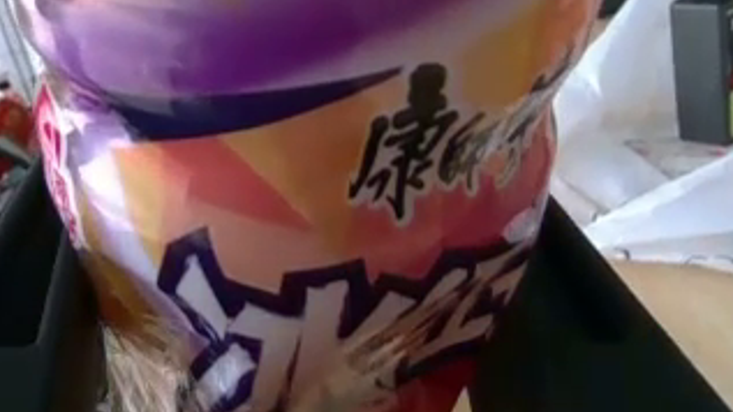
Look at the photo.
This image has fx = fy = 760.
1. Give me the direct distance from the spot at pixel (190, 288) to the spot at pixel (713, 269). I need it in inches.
17.2 inches.
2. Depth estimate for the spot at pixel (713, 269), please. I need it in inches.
18.4 inches.
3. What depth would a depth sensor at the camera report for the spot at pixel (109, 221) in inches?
3.2 inches.
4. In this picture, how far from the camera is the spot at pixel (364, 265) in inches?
3.3 inches.
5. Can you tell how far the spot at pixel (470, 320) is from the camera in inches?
3.9 inches.
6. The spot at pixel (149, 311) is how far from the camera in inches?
3.4 inches.
